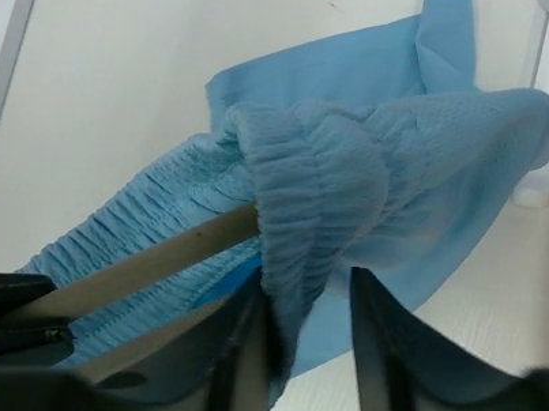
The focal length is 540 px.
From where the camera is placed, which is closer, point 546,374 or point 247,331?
point 546,374

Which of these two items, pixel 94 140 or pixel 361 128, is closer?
pixel 361 128

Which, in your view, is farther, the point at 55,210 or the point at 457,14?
the point at 55,210

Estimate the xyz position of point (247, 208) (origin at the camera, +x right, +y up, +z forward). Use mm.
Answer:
(-6, -1, 132)

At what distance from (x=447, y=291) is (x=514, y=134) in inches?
10.59

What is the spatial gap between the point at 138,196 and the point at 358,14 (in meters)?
0.34

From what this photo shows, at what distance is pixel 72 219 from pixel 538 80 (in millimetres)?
409

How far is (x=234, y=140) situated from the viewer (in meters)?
0.14

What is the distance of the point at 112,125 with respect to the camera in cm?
50.2

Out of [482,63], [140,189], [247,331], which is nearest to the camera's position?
[247,331]

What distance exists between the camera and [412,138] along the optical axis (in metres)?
0.13

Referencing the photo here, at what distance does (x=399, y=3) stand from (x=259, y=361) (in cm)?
41.0

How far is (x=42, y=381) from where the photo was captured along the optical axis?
3.5 centimetres

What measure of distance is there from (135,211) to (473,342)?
298mm

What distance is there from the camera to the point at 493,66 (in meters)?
0.41

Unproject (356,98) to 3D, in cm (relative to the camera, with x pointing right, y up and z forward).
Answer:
(6.8, 8.8, 43.8)

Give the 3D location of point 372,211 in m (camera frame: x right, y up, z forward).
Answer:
(0.023, -0.001, 0.123)

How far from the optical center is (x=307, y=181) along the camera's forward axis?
4.44 inches

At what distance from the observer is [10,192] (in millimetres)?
520

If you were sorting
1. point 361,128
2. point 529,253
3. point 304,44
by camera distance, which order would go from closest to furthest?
point 361,128 → point 529,253 → point 304,44

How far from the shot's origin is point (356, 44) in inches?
17.62

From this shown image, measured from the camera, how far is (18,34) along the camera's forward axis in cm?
54.3

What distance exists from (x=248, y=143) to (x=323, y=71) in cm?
35.6
